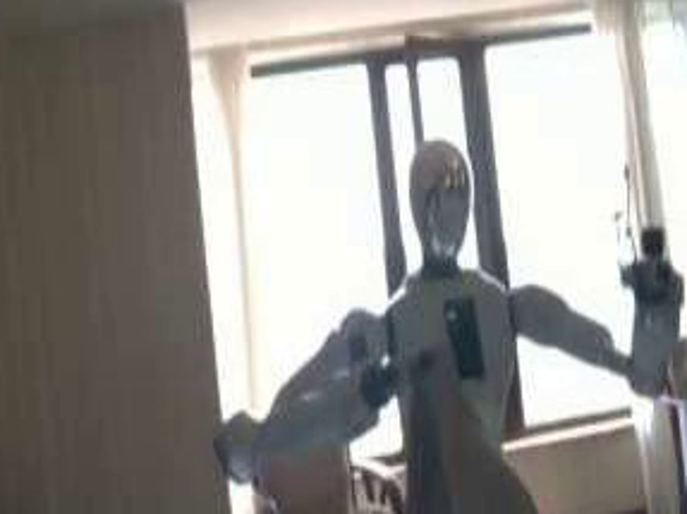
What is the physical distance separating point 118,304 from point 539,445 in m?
2.60

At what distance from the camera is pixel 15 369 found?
3183 millimetres

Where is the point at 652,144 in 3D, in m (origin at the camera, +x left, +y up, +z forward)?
(-1.840, 0.499, 4.723)

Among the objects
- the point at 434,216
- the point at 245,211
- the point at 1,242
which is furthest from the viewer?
the point at 245,211

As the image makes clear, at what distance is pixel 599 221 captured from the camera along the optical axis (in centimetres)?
488.4

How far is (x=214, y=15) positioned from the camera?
3608mm

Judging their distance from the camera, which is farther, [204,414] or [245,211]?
[245,211]

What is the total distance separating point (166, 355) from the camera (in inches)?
130.32

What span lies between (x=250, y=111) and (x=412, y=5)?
110.5cm

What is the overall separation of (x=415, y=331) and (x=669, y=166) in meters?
3.53

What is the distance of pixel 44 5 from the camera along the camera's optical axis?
3.29m

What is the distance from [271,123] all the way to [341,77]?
0.48 meters

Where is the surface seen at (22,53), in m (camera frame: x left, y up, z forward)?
(1.379, 0.655, 3.342)

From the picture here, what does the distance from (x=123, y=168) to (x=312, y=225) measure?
4.857ft

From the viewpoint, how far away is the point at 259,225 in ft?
14.53

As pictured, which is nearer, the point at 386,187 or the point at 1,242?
the point at 1,242

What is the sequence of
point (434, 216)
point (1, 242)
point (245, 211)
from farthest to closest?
point (245, 211) > point (1, 242) > point (434, 216)

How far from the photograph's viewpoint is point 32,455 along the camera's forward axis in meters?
3.14

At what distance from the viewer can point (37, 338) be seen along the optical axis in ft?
10.56

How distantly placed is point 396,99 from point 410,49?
0.806ft

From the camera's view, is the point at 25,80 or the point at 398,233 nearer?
the point at 25,80

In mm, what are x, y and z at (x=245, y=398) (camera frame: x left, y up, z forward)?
(538, -583, 4250)

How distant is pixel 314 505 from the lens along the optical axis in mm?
3675
